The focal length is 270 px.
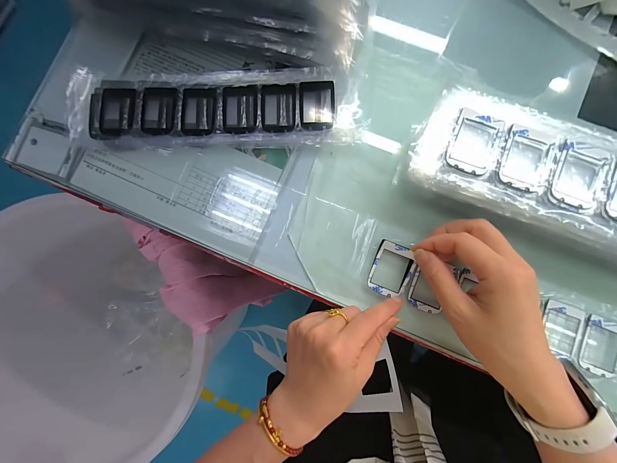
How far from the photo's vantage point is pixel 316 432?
0.230m

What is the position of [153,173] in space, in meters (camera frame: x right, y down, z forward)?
(-0.167, -0.062, 0.285)

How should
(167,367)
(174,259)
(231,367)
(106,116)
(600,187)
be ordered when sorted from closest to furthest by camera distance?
1. (600,187)
2. (106,116)
3. (174,259)
4. (167,367)
5. (231,367)

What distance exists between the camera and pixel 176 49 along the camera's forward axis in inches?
12.00

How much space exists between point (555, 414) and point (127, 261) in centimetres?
88.8

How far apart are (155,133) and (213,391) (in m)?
0.997

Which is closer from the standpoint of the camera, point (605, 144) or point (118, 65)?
point (605, 144)

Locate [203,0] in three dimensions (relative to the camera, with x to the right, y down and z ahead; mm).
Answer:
(-100, -218, 250)

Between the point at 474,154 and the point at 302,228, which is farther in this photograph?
the point at 302,228

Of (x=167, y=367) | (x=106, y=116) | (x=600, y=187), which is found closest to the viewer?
(x=600, y=187)

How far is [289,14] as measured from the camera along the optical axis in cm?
23.5

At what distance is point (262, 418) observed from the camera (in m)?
0.238

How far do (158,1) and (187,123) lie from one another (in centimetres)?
12.0

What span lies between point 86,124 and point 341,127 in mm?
272

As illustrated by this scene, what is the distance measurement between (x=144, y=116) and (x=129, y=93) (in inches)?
1.33

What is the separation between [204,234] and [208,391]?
927 mm

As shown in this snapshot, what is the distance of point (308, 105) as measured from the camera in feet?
0.909

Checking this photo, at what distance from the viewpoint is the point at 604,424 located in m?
0.175

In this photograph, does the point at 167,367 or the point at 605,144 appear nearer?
the point at 605,144

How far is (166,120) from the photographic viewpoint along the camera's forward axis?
28.0 centimetres

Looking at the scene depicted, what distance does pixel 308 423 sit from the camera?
0.730 feet

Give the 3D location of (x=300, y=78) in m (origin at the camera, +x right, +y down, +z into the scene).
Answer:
(-0.009, -0.161, 0.279)

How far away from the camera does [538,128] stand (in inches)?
8.35
